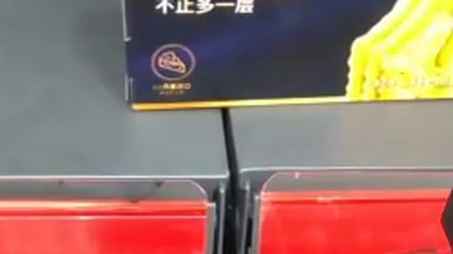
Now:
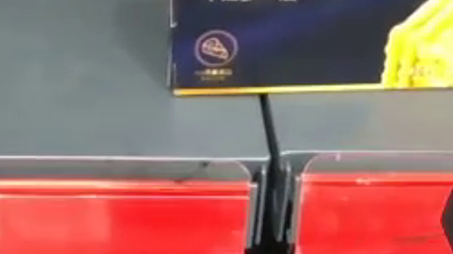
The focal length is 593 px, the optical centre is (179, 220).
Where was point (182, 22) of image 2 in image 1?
[136, 36]
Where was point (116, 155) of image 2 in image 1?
[70, 174]
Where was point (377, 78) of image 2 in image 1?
[342, 91]
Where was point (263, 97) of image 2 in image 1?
[224, 111]
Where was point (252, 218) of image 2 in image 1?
[212, 238]
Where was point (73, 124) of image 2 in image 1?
[26, 142]
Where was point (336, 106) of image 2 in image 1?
[299, 120]
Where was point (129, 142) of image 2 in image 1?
[84, 160]
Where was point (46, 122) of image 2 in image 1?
out of view
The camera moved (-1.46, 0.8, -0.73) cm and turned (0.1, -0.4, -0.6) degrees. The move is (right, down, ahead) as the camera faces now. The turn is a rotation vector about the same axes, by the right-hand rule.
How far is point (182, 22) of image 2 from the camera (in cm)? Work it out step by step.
Match in image 1: (136, 36)
Lens distortion: small
With the camera's turn undone = (136, 36) rotated by (-0.1, 0.4, 0.6) degrees = (142, 37)
Shift in x = 142 - 182 = -40 px
Pixels from centre = 142 - 179 = -37 px
Depth = (focal length * move right - pixels from centre * move ahead) / shift = (593 * (-1.46) - (-37) * (-0.73)) / (-40) = (-865.78 - 27.01) / (-40) = -892.79 / (-40) = 22.3 cm
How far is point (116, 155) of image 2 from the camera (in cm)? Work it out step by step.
Match in image 1: (70, 174)
Lens distortion: small
With the camera's turn undone = (70, 174) rotated by (-0.1, 0.4, 0.6) degrees = (75, 174)
Shift in x = 75 - 116 = -41 px
Pixels from centre = 75 - 179 = -104 px
Depth = (focal length * move right - pixels from centre * move ahead) / shift = (593 * (-1.46) - (-104) * (-0.73)) / (-41) = (-865.78 - 75.92) / (-41) = -941.7 / (-41) = 23.0 cm
